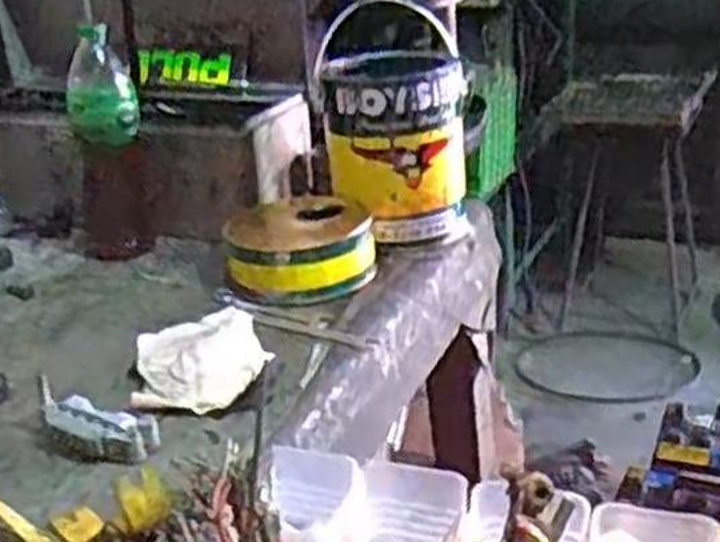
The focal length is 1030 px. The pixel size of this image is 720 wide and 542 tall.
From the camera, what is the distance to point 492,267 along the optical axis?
132.8cm

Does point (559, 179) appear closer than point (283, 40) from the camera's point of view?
No

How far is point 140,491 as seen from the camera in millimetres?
640

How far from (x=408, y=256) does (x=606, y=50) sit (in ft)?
4.838

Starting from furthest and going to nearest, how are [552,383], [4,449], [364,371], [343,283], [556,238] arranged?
[556,238]
[552,383]
[343,283]
[364,371]
[4,449]

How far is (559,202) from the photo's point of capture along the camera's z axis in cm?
234.3

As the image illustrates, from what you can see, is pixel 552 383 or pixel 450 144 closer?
pixel 450 144

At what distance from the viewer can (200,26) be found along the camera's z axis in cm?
142.8

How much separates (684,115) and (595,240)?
449mm

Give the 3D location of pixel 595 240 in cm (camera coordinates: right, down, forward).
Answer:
(53.3, -6.8, 231.4)

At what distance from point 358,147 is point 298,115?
0.180m

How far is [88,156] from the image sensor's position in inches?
46.93

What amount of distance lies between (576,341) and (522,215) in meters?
0.303

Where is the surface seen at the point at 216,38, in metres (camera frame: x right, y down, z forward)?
(-0.197, -0.320, 1.439)

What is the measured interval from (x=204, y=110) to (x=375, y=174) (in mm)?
222

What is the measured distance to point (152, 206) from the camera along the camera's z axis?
1.237 meters

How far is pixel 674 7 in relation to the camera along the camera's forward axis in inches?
92.81

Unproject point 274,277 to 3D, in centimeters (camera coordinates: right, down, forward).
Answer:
(-9.1, 0.7, 109.6)

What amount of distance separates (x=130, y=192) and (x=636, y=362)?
1181mm

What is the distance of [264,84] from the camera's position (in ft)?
4.645

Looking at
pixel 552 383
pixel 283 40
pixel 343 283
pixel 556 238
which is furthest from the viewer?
pixel 556 238

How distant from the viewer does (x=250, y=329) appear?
101.7 centimetres
